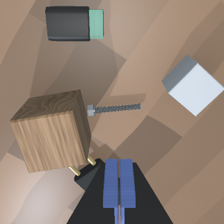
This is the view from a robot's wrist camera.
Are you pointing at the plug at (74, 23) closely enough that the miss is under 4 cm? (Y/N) N
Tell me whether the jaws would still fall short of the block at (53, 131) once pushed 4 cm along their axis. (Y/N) Y
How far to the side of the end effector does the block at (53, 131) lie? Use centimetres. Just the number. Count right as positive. -4.6
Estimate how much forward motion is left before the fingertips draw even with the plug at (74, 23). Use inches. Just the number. 3.4
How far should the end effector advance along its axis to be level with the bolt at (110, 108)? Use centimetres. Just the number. 9.5
